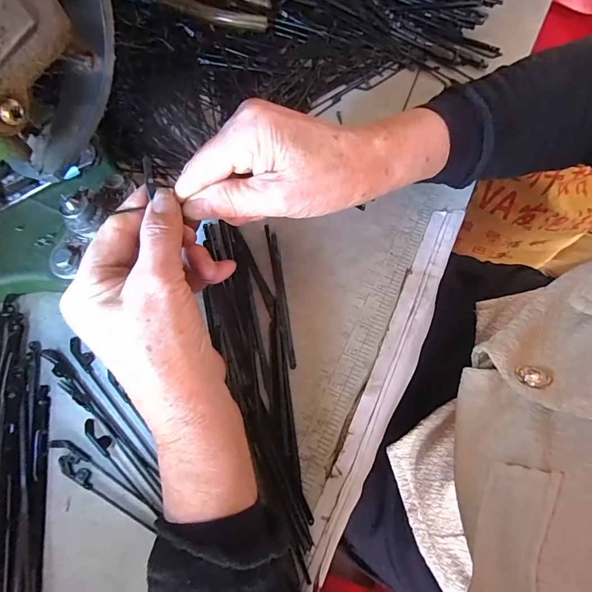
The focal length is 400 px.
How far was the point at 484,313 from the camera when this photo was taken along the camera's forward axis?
0.377 meters

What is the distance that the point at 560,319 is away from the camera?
24.7 cm

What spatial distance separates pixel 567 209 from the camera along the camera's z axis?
56.1cm

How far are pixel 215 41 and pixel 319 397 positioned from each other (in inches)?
11.74

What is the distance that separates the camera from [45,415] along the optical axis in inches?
10.24

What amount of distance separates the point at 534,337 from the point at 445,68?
23.9cm

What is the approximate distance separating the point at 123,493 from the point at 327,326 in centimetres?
16.5

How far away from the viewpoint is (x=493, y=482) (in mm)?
217

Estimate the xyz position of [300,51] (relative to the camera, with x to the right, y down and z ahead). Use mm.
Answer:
(4, -209, 339)

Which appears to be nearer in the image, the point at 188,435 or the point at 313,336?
the point at 188,435

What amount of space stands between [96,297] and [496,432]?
0.760 ft

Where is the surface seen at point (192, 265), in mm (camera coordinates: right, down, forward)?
(-58, -17, 222)

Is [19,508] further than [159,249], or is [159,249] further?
[19,508]

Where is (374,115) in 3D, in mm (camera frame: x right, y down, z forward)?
(66, -151, 332)

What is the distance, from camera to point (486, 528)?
0.684 feet

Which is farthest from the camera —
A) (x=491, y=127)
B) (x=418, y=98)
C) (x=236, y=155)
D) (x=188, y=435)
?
(x=418, y=98)

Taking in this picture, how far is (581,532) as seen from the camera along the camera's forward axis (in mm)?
164

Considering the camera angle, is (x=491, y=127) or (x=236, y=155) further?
(x=491, y=127)

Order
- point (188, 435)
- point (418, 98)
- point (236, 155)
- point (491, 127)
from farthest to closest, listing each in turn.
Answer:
point (418, 98), point (491, 127), point (236, 155), point (188, 435)

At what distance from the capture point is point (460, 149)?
0.248 metres

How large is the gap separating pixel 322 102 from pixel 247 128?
0.164 meters

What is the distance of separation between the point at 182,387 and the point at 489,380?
0.584ft

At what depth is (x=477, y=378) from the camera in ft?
0.792
